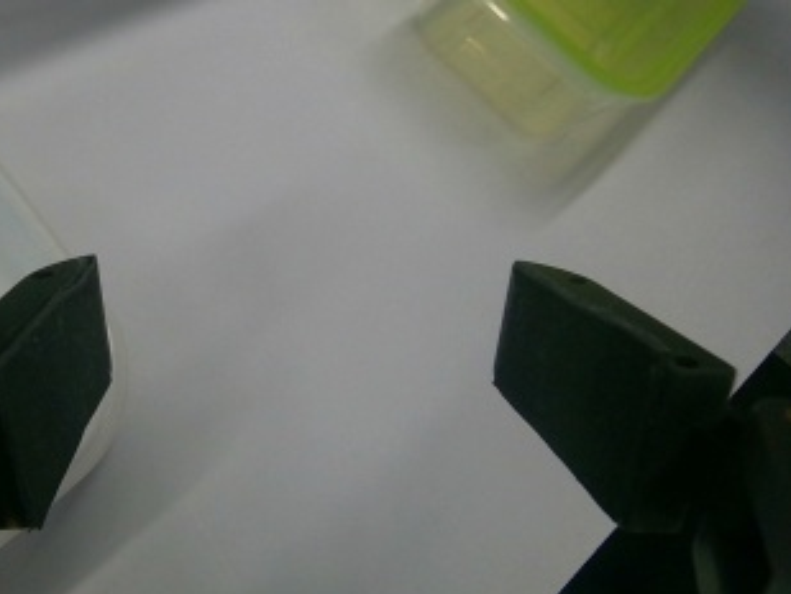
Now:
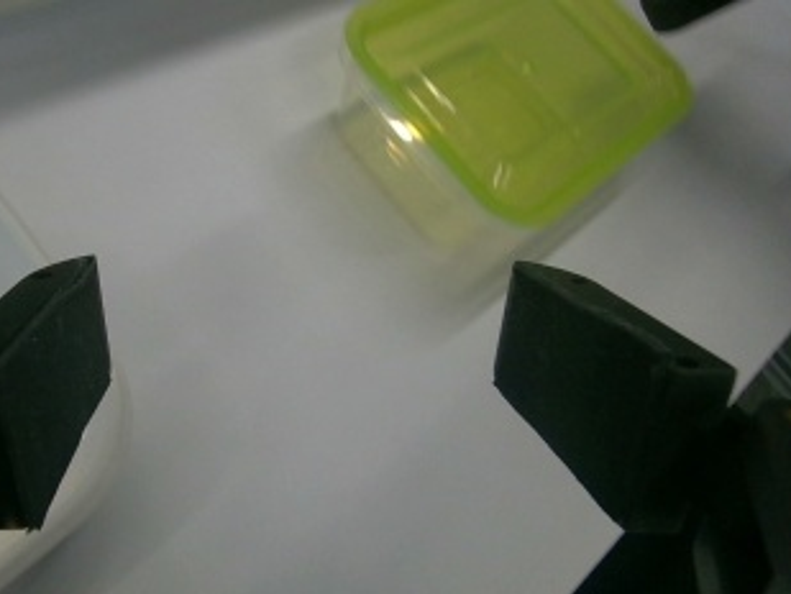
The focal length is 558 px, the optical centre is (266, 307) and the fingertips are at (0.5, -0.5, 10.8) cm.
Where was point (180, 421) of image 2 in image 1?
[189, 379]
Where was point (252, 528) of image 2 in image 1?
[263, 486]
